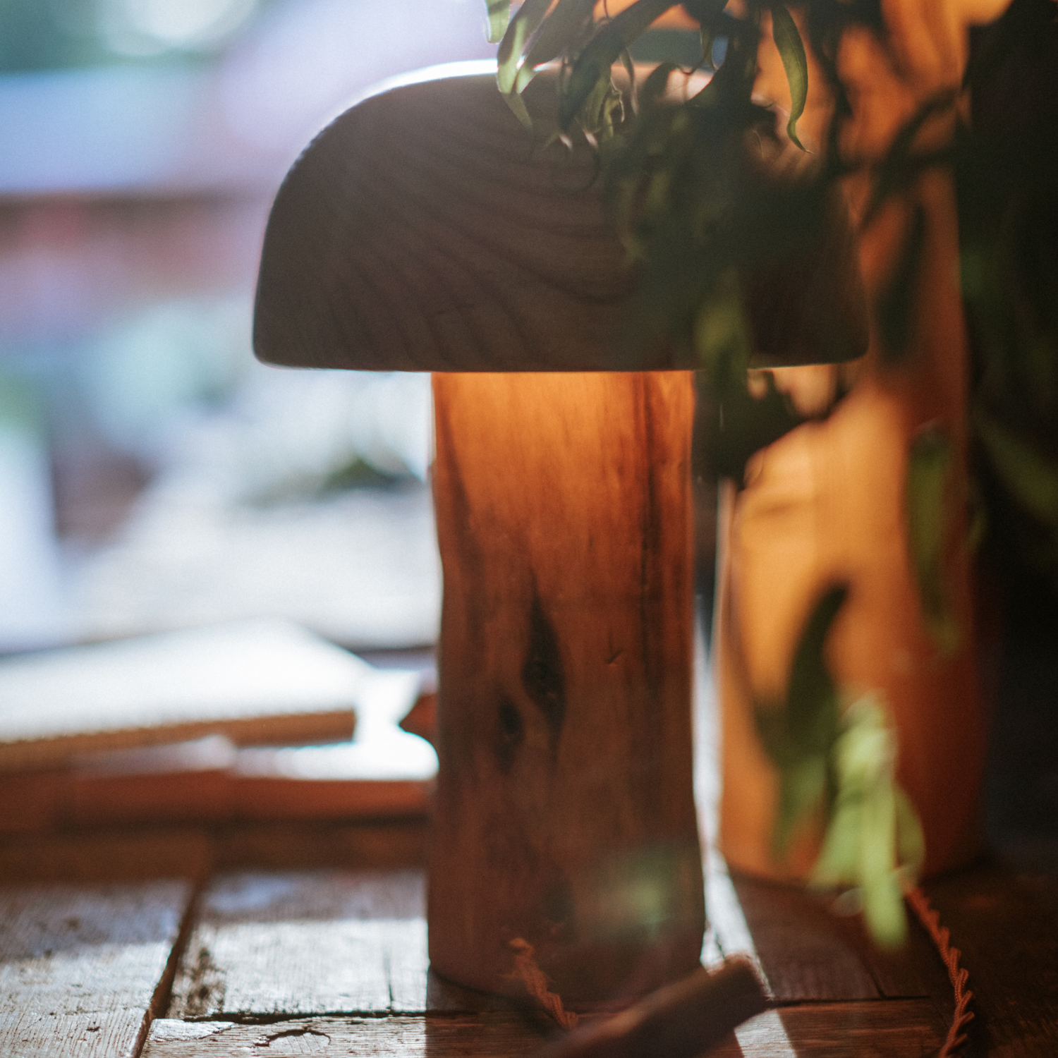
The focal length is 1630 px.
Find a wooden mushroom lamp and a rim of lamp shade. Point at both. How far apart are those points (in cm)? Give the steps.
Wooden mushroom lamp: pixel (520, 525), depth ≈ 60.6 cm
Rim of lamp shade: pixel (491, 251), depth ≈ 52.5 cm
Offset across the image ≈ 8.9 cm
Depth offset = 60.6 - 52.5 = 8.1 cm
Distance = √(offset across the image² + depth offset²) = √(8.9² + 8.1²) = 12.0 cm
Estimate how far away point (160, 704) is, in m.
0.81
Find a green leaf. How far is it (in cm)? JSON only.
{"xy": [803, 726], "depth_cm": 44.0}
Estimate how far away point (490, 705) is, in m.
0.62
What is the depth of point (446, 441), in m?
0.62
